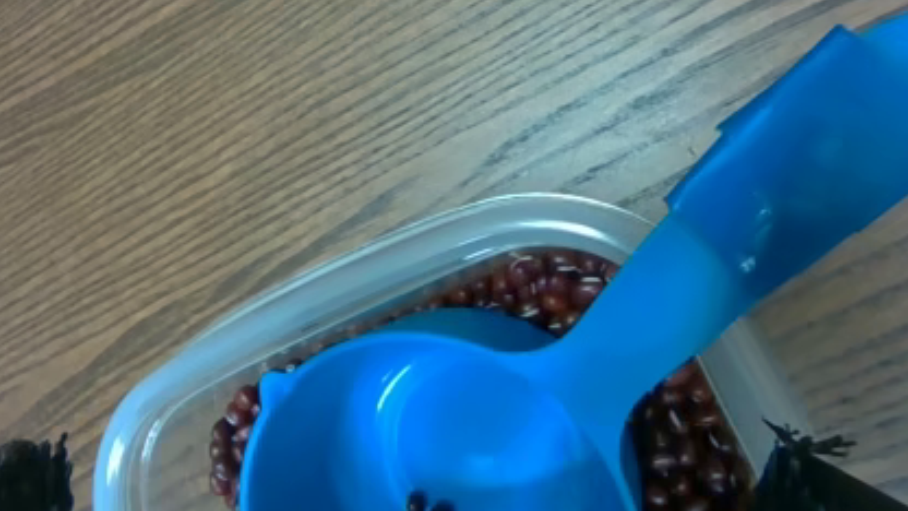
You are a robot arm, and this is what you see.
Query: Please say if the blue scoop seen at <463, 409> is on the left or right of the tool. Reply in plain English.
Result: Pretty sure it's right.
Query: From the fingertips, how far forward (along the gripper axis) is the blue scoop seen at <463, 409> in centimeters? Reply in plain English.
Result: About 7.5 centimeters, forward only.
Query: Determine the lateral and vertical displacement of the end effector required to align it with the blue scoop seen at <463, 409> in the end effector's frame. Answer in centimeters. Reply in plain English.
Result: The gripper should go 1.1 centimeters to the right and 4.9 centimeters down.
